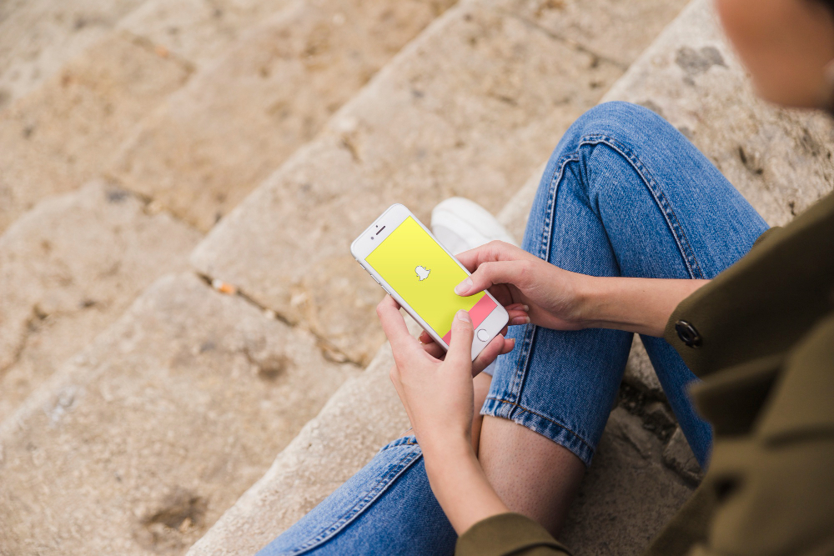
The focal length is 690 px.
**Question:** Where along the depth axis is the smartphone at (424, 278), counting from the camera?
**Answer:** 55.5 cm

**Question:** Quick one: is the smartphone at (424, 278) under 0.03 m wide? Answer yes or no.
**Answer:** No

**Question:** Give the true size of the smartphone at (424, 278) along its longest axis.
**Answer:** 13.4 cm

